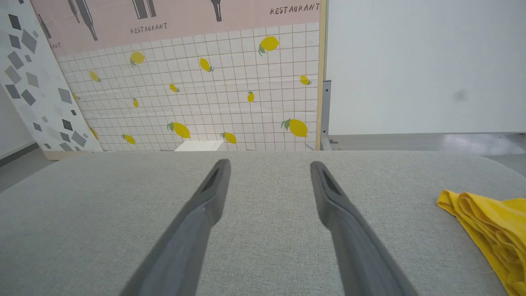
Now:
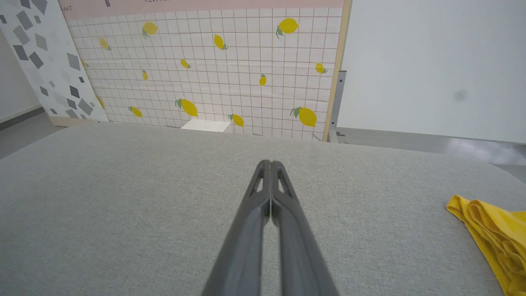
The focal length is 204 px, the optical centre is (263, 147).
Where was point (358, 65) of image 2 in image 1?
[341, 74]
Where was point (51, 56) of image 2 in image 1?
[42, 93]
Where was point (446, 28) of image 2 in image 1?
[420, 30]
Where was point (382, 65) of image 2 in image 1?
[365, 71]
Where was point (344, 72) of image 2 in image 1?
[329, 82]
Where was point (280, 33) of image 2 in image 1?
[262, 51]
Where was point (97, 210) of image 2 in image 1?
[85, 240]
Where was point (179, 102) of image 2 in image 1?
[171, 125]
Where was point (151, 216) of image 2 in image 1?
[139, 242]
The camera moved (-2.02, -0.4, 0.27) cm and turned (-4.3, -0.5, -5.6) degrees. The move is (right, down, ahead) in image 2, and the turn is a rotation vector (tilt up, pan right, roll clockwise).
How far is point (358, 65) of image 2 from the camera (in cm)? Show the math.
Match in image 1: (341, 74)
Lens distortion: small
Corrected for the turn = (341, 74) rotated by (4.3, 0.5, 5.6) degrees = (353, 64)
Parallax in x = 353 − 358 = -5 px, too small to triangulate
Depth ≈ 90.5 cm
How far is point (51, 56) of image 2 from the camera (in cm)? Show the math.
Match in image 1: (42, 93)
Lens distortion: too large to triangulate
Depth ≈ 104.4 cm
